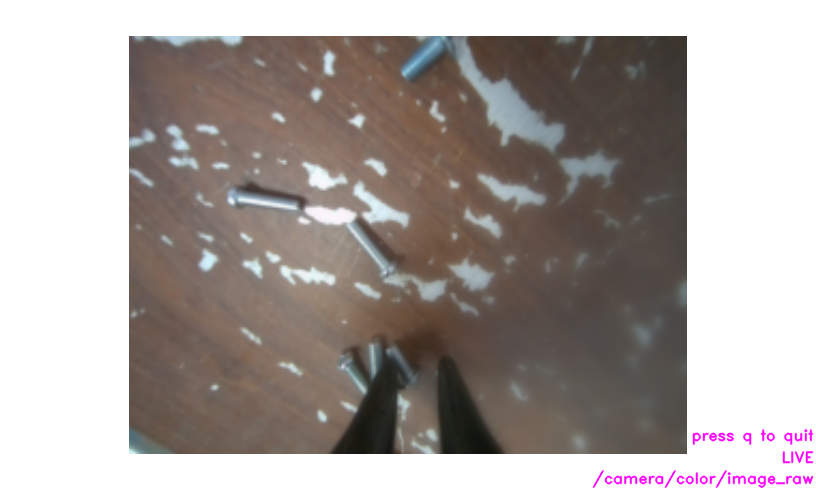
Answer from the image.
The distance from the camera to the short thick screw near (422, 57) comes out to 6.6 cm.
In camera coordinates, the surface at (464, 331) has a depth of 9.6 cm.
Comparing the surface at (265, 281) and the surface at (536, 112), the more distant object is the surface at (265, 281).
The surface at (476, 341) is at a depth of 9.7 cm.
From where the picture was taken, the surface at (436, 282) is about 9.0 cm away.
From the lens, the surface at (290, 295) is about 9.7 cm away.
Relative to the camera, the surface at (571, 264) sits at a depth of 8.4 cm.
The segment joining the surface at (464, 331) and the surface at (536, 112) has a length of 7.8 cm.
